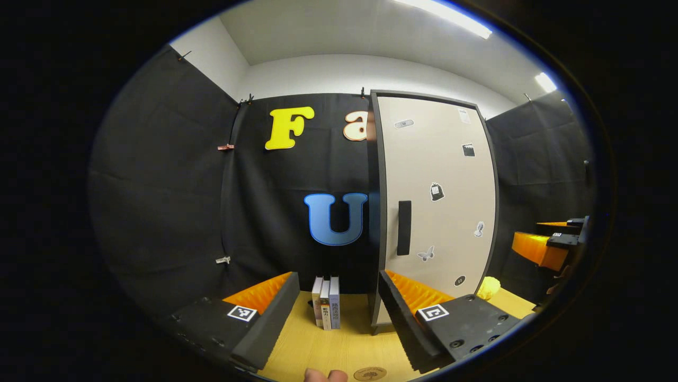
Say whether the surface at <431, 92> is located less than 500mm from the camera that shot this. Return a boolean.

false

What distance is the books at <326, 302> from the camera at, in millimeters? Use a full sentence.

The range from the camera to the books at <326, 302> is 473mm.

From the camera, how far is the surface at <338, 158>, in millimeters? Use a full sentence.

Along the camera's viewing axis, the surface at <338, 158> is 923mm out.

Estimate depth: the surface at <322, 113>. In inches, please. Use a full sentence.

In this image, the depth of the surface at <322, 113> is roughly 37.4in.

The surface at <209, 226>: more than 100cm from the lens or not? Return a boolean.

false

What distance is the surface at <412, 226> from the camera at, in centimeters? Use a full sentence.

The surface at <412, 226> lies at roughly 39.2cm from the camera.

